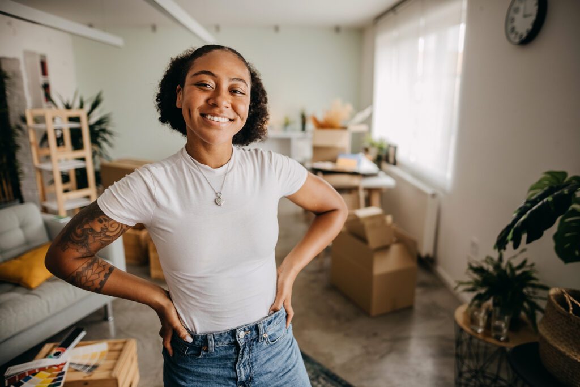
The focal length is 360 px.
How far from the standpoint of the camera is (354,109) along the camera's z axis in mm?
6496

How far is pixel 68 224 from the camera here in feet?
2.76

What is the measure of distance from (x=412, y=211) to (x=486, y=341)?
6.67ft

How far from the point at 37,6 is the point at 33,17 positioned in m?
2.93

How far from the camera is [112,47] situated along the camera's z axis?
6234mm

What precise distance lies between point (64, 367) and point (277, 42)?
19.0 feet

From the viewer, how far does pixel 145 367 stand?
2.19 metres

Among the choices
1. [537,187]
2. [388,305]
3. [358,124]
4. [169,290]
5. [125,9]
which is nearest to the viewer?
[169,290]

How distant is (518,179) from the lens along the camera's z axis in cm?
223

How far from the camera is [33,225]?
2660 millimetres

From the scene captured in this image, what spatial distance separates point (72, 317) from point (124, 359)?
2.86 ft

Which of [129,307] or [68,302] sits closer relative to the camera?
[68,302]

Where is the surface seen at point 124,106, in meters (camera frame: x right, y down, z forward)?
(-2.99, -1.57, 6.54)

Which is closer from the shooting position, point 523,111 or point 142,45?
point 523,111

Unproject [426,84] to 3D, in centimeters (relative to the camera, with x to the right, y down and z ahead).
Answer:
(139, -111, 366)

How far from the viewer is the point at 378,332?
8.22 ft

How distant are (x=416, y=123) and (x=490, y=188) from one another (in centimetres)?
157

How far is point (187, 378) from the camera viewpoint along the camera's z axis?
0.91m

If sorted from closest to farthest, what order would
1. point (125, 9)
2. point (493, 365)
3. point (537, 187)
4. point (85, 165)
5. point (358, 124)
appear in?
point (537, 187) < point (493, 365) < point (85, 165) < point (125, 9) < point (358, 124)

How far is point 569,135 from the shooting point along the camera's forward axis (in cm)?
184

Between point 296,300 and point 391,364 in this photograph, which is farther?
point 296,300

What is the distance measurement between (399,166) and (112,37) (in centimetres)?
357

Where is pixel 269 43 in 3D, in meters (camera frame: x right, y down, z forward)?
(-0.35, -2.59, 6.24)
